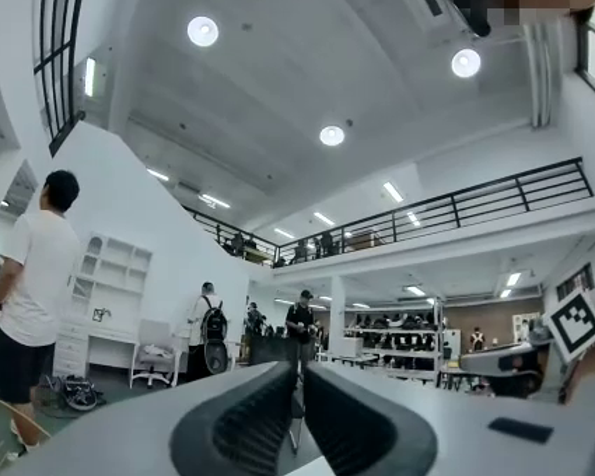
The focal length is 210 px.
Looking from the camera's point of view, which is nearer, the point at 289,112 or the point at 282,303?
the point at 289,112

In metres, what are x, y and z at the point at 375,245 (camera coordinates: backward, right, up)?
(-5.026, 1.931, -0.176)

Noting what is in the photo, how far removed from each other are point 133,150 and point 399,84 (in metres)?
8.577

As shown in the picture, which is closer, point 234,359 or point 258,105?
point 234,359

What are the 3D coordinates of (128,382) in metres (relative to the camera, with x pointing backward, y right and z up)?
(-1.956, -2.259, -1.890)

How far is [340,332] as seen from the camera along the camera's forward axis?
14.274 ft

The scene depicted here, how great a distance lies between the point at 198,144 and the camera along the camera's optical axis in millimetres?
6253

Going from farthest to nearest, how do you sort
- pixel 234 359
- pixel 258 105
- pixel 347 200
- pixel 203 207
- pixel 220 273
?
pixel 203 207
pixel 347 200
pixel 258 105
pixel 220 273
pixel 234 359

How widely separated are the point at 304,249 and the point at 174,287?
423.7cm

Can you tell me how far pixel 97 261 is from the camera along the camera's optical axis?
2.275 m

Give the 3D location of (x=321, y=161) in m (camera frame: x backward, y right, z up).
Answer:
(-6.568, 0.759, 2.445)

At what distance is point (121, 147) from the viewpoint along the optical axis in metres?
2.923

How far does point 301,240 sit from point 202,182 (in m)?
4.723

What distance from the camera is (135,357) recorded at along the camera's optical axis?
82.30 inches

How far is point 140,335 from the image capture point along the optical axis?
2.487 metres

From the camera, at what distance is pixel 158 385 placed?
220.5 cm

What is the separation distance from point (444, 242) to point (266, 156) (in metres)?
5.563

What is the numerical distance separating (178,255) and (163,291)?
671mm

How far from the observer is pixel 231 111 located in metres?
5.182

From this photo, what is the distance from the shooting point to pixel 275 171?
283.79 inches

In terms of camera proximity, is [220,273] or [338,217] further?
[338,217]

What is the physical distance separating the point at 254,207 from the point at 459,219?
24.543 ft

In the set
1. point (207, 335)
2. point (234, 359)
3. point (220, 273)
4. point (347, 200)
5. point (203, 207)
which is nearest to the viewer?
point (207, 335)
